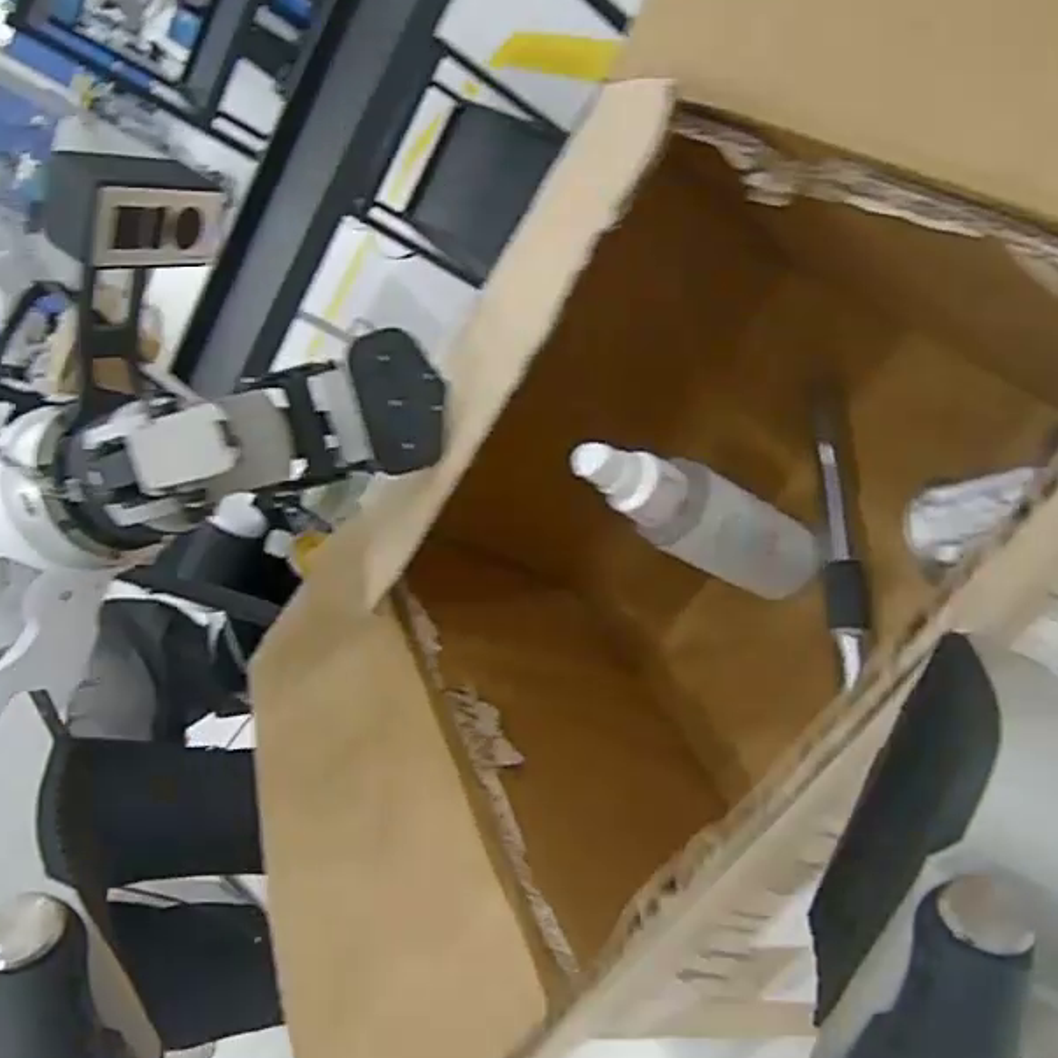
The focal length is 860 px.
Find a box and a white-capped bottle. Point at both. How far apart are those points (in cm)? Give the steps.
Box: pixel (1037, 37), depth: about 19.7 cm
White-capped bottle: pixel (686, 507), depth: about 36.3 cm
Gap in the image plane: about 11.5 cm
Depth gap = 36.3 - 19.7 = 16.6 cm
Distance = sqrt(gap in the image plane^2 + depth gap^2) = sqrt(11.5^2 + 16.6^2) = 20.2 cm
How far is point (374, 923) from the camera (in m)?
0.32
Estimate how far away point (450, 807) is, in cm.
31.5
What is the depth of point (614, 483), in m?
0.37
